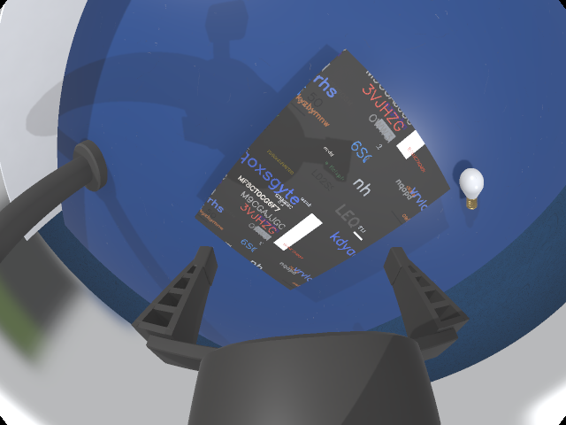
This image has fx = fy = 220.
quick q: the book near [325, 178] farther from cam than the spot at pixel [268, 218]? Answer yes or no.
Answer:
no
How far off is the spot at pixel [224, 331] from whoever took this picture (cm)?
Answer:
That's 47.6 cm.
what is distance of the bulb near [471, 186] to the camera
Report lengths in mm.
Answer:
158 mm or so.
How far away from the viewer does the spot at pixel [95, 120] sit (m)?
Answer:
0.220 m.
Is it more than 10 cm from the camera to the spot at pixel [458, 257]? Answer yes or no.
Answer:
yes
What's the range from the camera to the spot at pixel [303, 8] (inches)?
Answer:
The spot at pixel [303, 8] sits about 5.1 in away.
